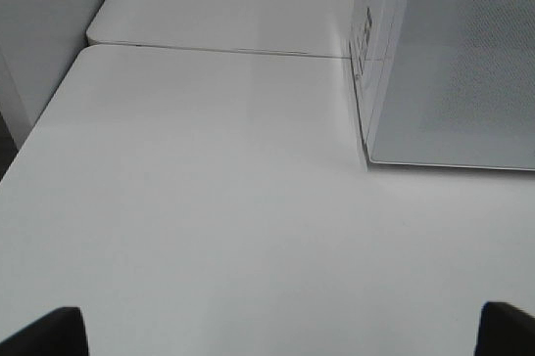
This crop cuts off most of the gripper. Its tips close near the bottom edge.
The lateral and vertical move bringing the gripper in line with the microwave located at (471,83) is 17.6 centimeters to the right and 2.6 centimeters up.
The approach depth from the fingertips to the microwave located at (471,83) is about 35.2 centimeters.
